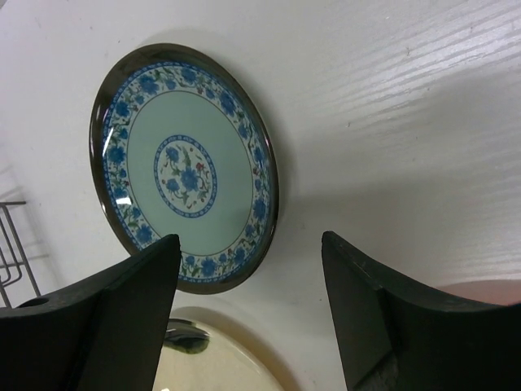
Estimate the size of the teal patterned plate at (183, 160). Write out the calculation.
Actual span: about 15.0 cm
Opposite edges: (143, 47), (224, 289)
Apparent span = sqrt((224 - 143)^2 + (289 - 47)^2) = 255 px
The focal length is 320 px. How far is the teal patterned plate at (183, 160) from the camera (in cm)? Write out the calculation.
Distance = focal length * actual span / apparent span = 320 * 15.0 / 255 = 18.8 cm
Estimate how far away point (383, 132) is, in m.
0.144
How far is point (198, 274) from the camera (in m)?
0.216
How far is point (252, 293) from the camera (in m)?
0.208
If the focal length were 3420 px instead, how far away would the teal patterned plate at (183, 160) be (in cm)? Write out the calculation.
Distance = focal length * actual span / apparent span = 3420 * 15.0 / 255 = 201.2 cm
